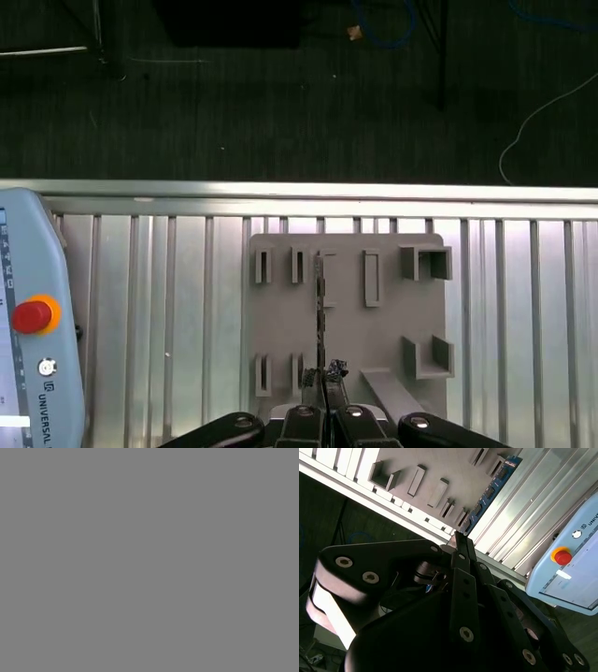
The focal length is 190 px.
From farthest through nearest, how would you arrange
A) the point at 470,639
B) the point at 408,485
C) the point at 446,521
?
the point at 446,521, the point at 408,485, the point at 470,639

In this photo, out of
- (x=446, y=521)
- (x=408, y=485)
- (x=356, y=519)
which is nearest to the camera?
(x=408, y=485)

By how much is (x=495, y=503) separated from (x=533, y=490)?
2.97 inches

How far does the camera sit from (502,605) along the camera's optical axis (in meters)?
0.091

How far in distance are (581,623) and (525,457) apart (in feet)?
6.429

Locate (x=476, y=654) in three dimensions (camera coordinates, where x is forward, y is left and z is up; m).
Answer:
(0.064, -0.010, -0.033)

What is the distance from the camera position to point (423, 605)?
77 millimetres

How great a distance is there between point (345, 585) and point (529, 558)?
42.9 cm

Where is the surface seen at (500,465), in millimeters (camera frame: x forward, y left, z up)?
(308, -88, 155)

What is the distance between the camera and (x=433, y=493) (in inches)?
13.82

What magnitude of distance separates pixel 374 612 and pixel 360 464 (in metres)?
0.364

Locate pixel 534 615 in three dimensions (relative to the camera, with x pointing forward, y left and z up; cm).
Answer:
(10.5, -4.9, -3.3)

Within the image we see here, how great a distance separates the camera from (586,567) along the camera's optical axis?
1.317 feet

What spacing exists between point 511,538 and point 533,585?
121 mm

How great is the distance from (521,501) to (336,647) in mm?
2312

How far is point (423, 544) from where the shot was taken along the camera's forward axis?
11.3 cm

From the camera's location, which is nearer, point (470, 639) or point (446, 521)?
point (470, 639)

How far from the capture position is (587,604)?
46.5cm

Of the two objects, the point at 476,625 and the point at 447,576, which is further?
the point at 447,576

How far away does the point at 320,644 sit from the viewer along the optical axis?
2095 mm

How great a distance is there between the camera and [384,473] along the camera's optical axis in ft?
1.135

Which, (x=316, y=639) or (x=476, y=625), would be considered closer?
(x=476, y=625)

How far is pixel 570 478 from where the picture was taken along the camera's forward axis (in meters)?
0.338
